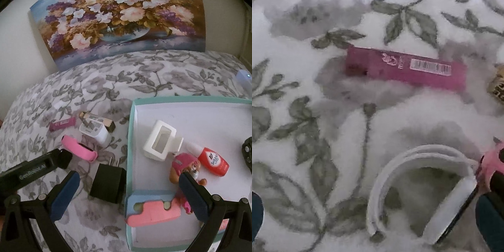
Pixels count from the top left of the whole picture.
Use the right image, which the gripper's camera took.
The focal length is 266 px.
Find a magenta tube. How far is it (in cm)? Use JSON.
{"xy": [405, 69], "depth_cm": 16.5}
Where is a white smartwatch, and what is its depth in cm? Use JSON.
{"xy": [451, 209], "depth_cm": 11.7}
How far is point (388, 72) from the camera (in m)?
0.168
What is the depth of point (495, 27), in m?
0.190
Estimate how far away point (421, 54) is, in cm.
18.1
